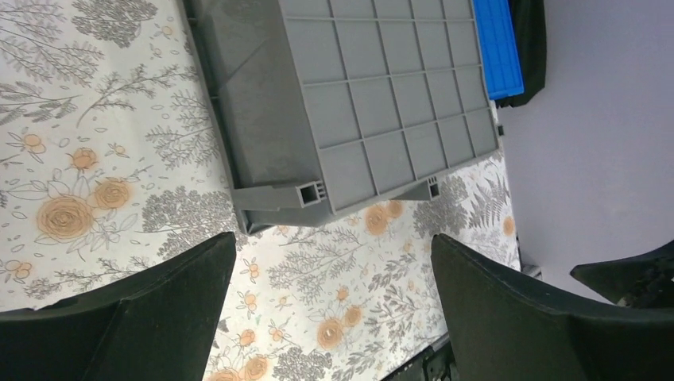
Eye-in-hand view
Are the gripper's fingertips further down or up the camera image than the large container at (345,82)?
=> down
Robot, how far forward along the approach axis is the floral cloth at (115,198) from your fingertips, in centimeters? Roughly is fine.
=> 12 cm
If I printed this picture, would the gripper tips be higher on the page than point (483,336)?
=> yes
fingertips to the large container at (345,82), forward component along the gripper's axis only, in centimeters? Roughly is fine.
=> 17 cm
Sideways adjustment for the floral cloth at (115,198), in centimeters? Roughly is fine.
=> left: 21 cm
